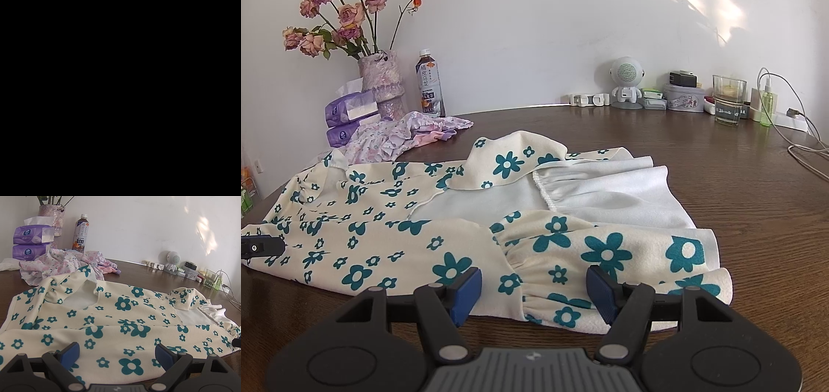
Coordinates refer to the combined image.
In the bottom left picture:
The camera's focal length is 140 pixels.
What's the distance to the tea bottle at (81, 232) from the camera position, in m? 0.584 meters from the camera.
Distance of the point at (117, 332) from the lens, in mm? Roughly 185 millimeters.
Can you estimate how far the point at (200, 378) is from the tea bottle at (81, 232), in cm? roughly 65.9 centimeters
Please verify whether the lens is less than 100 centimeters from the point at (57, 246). Yes
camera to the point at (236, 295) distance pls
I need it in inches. 43.9 inches or so.
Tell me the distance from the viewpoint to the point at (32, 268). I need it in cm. It's about 31.9 centimeters away.
